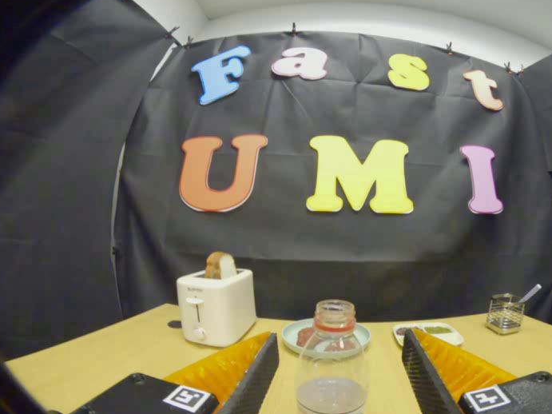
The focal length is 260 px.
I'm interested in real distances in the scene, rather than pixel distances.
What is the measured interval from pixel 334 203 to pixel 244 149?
0.364m

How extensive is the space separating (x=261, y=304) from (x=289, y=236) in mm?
248

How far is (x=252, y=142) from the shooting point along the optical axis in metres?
0.859

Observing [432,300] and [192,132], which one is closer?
[432,300]

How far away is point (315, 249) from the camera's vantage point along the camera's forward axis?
2.423ft

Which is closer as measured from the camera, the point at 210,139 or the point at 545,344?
the point at 545,344

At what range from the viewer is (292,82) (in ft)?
2.969

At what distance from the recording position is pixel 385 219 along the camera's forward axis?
0.734 meters

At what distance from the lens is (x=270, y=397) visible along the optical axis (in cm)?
28.4

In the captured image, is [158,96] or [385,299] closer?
[385,299]

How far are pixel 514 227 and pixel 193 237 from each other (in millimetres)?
1123

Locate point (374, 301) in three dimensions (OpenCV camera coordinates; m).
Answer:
(0.279, 0.318, 0.679)

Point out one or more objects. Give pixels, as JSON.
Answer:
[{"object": "worktop", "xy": [84, 366]}, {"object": "bottle", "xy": [331, 386]}]

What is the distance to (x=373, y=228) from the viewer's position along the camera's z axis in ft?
2.401

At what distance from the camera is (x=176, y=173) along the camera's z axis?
87.2cm

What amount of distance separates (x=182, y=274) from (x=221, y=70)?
92.3 cm

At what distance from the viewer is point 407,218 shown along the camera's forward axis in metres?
0.725

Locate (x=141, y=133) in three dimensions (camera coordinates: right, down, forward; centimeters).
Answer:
(-55.6, -34.7, 91.6)
